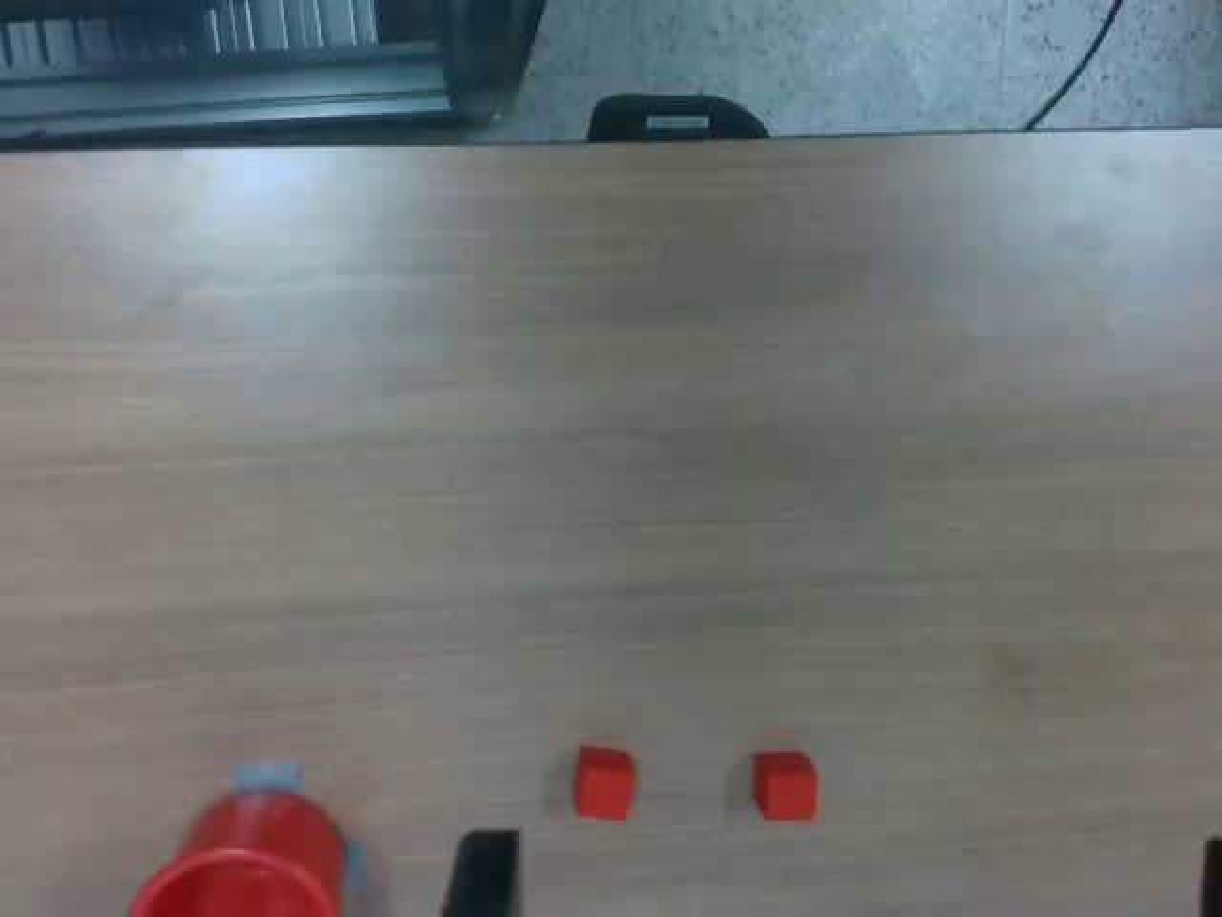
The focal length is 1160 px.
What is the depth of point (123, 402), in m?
0.535
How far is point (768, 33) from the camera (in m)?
1.494
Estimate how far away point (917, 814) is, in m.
0.622
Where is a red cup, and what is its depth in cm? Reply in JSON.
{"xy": [260, 854], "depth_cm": 50.6}
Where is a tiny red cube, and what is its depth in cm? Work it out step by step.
Location: (604, 784)
Edge pixels: (599, 819), (609, 749)
Span in pixels = sqrt((609 - 599)**2 + (819 - 749)**2) = 71 px
Real span ~ 3.4 cm
Distance from the camera = focal length * real span / span in pixels = 1160 * 3.4 / 71 = 55.5 cm
